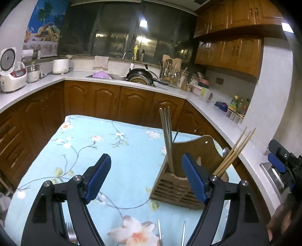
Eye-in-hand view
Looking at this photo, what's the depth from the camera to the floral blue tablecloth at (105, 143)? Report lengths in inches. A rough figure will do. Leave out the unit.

16

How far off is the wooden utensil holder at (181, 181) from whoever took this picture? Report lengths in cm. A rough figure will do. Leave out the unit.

20

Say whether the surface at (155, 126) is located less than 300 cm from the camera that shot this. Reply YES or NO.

YES

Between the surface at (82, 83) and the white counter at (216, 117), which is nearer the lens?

white counter at (216, 117)

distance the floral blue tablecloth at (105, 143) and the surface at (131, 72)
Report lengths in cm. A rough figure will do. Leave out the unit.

105

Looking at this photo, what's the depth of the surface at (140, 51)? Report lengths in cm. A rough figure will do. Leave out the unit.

149

